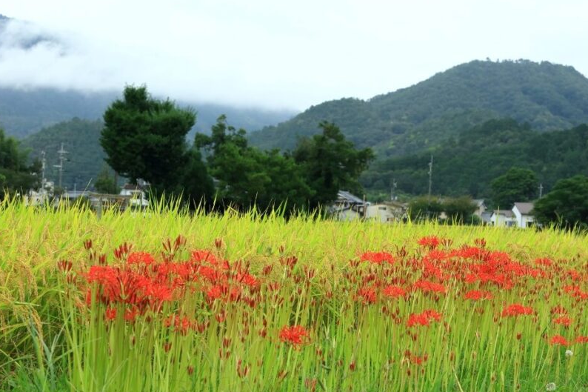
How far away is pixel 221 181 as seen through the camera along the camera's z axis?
43.0 m

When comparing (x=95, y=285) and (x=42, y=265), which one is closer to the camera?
(x=95, y=285)

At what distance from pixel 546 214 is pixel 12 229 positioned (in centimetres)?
6150

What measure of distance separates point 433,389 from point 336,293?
5.53 feet

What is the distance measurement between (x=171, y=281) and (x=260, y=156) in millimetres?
41997

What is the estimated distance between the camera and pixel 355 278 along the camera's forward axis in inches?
199

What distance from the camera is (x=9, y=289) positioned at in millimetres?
4464

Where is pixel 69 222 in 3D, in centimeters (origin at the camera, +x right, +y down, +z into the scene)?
(-208, 25, 643)

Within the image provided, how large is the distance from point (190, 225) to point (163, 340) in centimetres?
372

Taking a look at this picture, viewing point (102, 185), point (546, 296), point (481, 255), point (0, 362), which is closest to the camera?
point (0, 362)

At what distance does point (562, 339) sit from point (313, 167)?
1691 inches

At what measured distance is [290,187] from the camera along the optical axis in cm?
4486

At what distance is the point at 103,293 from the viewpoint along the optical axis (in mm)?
3048

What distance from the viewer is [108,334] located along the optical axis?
10.6ft

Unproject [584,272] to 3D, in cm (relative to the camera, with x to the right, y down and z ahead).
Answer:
(344, 90, 796)

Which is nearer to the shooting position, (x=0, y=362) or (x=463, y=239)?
(x=0, y=362)

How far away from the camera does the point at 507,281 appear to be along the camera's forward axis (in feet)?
18.0

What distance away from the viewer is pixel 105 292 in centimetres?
300

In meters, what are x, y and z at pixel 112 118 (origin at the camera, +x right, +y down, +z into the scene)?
(-11.10, -4.73, 42.54)

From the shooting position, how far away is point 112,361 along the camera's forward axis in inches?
125

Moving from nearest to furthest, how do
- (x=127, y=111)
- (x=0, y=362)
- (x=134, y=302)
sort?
(x=134, y=302) → (x=0, y=362) → (x=127, y=111)

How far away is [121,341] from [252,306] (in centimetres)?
71
